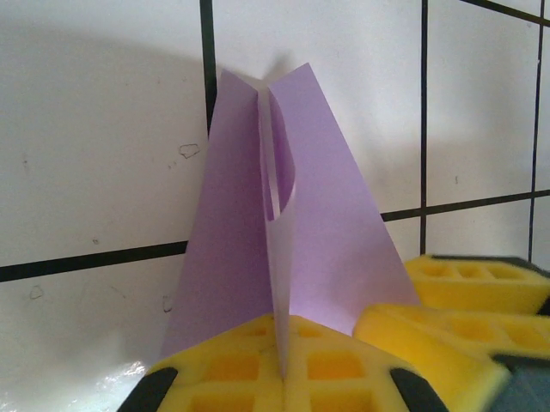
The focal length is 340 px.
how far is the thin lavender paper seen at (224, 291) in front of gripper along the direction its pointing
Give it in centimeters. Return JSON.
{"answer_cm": 2.0}
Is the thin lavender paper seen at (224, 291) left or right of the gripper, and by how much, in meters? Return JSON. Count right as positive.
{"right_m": -0.018}
